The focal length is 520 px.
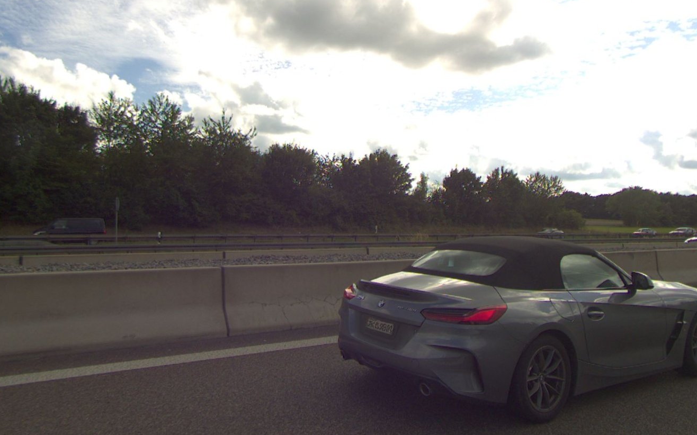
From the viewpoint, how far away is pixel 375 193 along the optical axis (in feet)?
213

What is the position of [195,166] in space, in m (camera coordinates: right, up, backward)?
(-16.00, 5.12, -53.41)

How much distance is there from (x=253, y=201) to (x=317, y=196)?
752cm

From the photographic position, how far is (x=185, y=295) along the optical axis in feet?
20.5

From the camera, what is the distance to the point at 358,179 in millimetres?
61005

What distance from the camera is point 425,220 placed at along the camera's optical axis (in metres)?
64.8

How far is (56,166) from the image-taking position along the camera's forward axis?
41373 millimetres

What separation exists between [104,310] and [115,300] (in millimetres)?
157

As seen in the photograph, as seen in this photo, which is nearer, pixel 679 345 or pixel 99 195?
pixel 679 345

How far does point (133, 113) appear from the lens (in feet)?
159

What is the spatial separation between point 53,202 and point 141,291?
42.5 metres

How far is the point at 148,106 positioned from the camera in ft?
160

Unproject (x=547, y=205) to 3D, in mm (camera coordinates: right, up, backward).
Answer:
(29060, 1659, -79162)

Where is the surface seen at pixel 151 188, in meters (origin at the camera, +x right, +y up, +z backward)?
(-17.82, 2.54, -45.69)

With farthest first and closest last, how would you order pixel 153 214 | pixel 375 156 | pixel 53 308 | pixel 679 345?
pixel 375 156 → pixel 153 214 → pixel 679 345 → pixel 53 308

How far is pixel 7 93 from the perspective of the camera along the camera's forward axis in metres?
42.4

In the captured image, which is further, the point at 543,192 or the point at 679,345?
the point at 543,192

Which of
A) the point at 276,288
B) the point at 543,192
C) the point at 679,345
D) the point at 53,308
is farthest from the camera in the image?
the point at 543,192

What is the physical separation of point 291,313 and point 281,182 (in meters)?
52.4

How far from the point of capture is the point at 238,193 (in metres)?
52.1

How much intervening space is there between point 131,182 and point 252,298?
49.4 meters

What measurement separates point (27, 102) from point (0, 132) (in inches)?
126

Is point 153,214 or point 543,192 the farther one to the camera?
point 543,192
